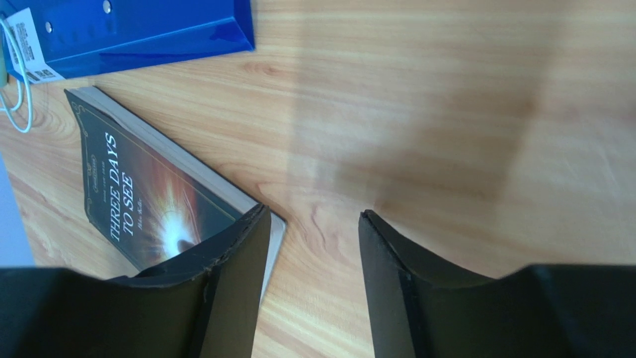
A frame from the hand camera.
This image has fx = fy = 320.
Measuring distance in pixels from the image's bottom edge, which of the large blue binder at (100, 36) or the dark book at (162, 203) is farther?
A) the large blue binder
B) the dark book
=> A
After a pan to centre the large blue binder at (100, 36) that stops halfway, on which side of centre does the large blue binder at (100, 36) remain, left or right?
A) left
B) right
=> A
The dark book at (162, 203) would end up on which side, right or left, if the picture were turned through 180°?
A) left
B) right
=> B
